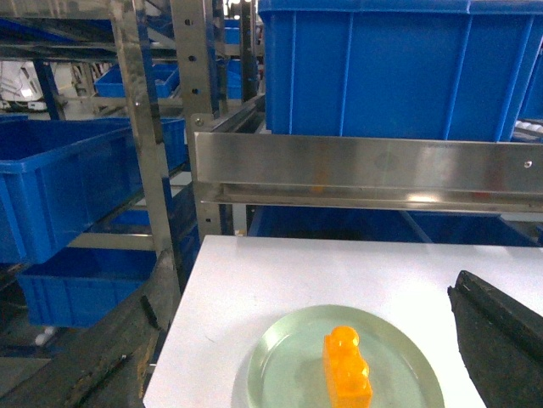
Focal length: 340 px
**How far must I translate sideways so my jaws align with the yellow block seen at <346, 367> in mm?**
Right 52 millimetres

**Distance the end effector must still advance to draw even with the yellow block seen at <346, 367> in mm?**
112 millimetres

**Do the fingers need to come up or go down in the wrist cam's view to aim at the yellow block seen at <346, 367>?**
Down

